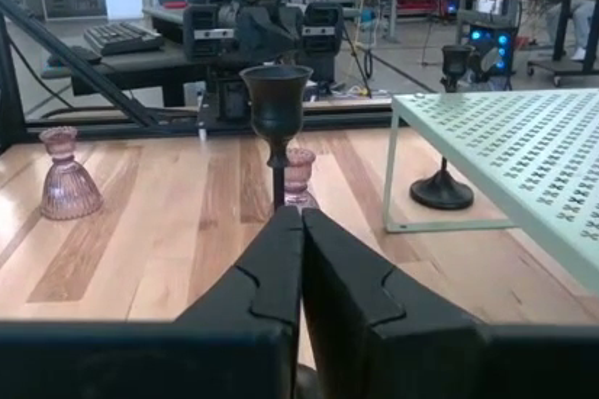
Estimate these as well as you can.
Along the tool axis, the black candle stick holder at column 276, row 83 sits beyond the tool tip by 0.11 meters.
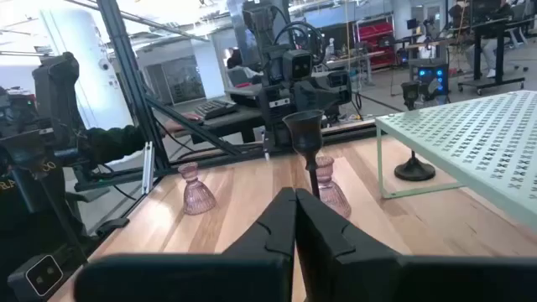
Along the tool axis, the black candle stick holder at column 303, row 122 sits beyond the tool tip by 0.10 meters.
